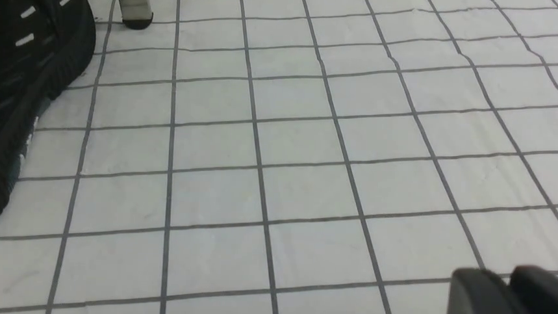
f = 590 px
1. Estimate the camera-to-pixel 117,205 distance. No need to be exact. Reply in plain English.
Looks like 305 mm.
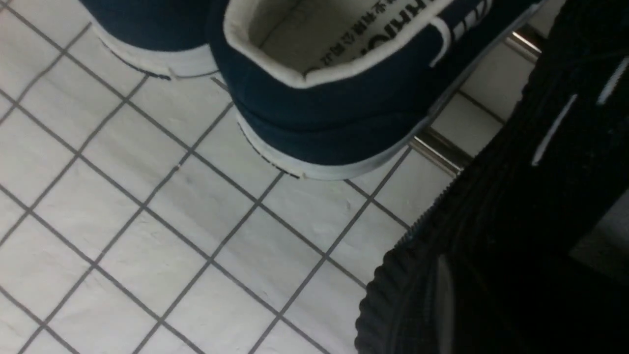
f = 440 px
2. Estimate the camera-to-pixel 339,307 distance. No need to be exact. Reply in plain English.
Looks like 221 mm.
